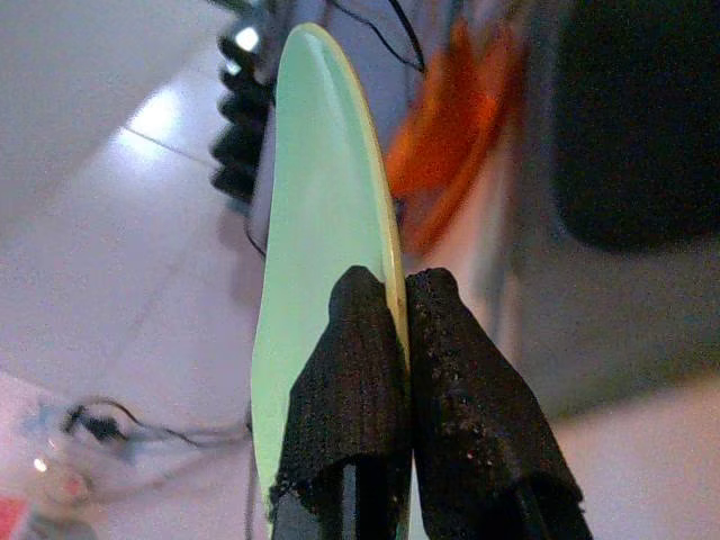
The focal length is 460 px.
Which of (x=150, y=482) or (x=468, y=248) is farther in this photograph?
(x=150, y=482)

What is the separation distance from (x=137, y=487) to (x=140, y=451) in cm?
5.3

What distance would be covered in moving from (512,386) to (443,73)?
349 millimetres

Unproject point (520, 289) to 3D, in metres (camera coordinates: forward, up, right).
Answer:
(0.211, -0.012, 0.075)

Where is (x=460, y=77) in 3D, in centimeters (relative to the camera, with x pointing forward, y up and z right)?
(38.0, 15.8, 8.5)

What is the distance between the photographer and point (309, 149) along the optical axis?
0.18m

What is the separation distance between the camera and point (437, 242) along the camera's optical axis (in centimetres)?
40.2

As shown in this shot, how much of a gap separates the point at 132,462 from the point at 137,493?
0.153 ft

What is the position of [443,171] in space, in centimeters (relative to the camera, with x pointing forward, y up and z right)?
(40.4, 8.3, 7.5)

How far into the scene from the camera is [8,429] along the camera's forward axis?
0.69 meters

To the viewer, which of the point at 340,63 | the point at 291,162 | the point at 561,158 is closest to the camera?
the point at 340,63

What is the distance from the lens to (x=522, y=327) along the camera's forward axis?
19.1 cm

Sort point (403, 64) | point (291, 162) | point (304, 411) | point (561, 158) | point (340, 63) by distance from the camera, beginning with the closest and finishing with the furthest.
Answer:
1. point (304, 411)
2. point (340, 63)
3. point (291, 162)
4. point (561, 158)
5. point (403, 64)

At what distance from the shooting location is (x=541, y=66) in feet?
1.10

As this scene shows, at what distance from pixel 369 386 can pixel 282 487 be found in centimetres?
1.7

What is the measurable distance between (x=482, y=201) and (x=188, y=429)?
2.153 feet

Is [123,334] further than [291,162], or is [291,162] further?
[123,334]

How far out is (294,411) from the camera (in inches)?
2.54

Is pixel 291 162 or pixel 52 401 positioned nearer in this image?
pixel 291 162

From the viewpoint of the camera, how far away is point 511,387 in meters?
0.06

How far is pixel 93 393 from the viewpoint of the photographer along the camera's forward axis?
29.36 inches

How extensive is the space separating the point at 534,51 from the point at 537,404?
14.60 inches

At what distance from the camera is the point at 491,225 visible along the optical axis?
291mm
